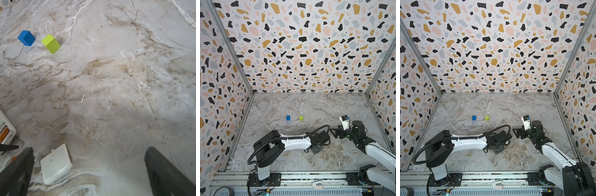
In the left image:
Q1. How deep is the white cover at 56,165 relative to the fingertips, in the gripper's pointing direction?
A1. 2.3 inches

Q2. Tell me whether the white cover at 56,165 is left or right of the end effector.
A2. left

